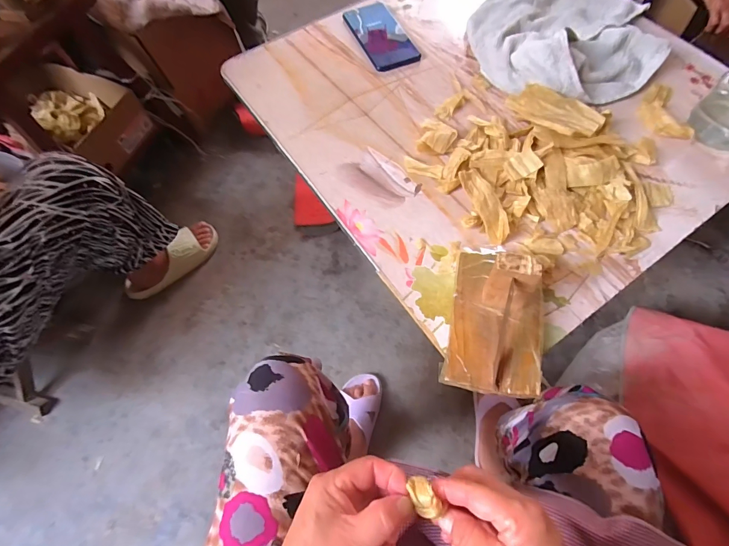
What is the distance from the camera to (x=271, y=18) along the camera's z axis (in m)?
1.361

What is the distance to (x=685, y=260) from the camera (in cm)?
82.5

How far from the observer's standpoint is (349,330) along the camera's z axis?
884 millimetres

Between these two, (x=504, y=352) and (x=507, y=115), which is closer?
(x=504, y=352)

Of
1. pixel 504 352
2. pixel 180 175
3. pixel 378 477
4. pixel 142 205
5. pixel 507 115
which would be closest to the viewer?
pixel 378 477

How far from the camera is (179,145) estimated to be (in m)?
1.075

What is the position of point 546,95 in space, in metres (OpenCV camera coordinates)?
(0.232, -0.226, 0.482)

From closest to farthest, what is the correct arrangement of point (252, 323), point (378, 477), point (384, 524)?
point (384, 524) < point (378, 477) < point (252, 323)

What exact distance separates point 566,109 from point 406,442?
0.637 metres

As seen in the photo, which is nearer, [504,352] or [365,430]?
[504,352]

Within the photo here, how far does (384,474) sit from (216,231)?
869 millimetres

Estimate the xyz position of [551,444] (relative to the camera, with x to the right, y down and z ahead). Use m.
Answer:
(0.189, 0.173, 0.383)

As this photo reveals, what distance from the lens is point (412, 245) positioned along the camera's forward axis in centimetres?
43.8

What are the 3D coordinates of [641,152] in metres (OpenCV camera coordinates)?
(0.343, -0.149, 0.465)

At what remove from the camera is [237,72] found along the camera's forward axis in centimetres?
57.3

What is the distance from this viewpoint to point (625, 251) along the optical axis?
0.411 m

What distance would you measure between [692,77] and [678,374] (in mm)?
456

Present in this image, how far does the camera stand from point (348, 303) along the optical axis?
3.006 ft

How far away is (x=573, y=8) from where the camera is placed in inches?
23.12

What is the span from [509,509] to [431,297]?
8.01 inches

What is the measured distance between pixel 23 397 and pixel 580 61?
1190 mm

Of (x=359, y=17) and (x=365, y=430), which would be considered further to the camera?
(x=365, y=430)
